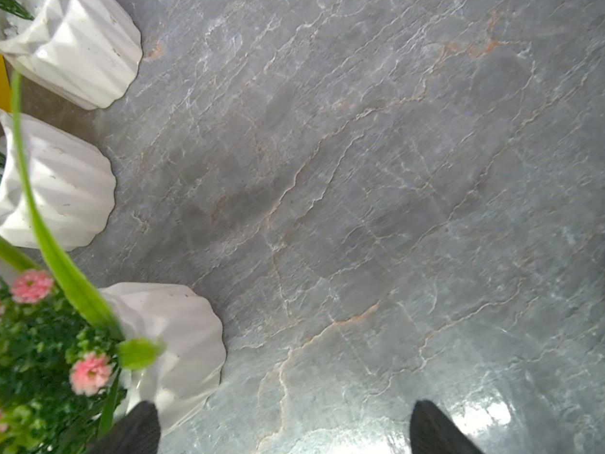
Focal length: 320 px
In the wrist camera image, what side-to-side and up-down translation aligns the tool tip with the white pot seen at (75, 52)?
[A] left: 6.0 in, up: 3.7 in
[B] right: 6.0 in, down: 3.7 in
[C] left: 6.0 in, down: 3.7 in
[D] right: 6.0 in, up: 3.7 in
A

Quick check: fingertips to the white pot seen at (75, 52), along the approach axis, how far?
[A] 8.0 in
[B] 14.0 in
A

